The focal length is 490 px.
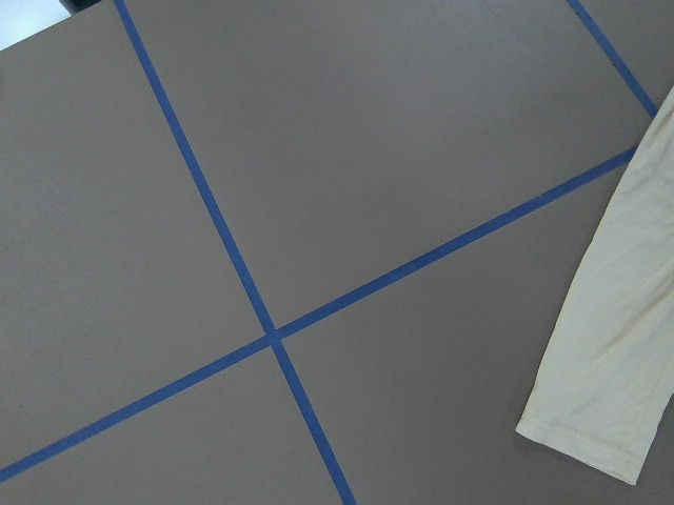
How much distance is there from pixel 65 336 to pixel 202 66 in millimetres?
288

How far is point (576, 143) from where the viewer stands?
1.463 feet

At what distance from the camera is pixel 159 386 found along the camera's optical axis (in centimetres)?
42.7

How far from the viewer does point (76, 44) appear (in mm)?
505

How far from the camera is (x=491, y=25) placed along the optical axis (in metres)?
0.48

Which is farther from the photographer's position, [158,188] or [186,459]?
[158,188]

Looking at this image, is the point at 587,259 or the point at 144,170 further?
the point at 144,170

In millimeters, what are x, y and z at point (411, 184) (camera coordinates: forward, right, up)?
(449, 68, 65)

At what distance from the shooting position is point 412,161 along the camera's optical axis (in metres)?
0.45

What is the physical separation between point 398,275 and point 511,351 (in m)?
0.11

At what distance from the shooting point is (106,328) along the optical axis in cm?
44.1

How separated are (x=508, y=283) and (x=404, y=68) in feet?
0.74

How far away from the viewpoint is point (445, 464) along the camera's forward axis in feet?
1.30

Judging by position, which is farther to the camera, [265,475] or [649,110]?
[649,110]

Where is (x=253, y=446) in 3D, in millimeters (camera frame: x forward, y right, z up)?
(411, -71, -161)

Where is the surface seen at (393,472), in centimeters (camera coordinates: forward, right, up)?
(39.9, 4.5, -17.8)

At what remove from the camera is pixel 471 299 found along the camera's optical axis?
1.390ft

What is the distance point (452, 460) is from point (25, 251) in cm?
42.8

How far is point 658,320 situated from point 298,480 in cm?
32.6

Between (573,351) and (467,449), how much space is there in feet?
0.39

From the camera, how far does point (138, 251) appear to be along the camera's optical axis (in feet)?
1.49
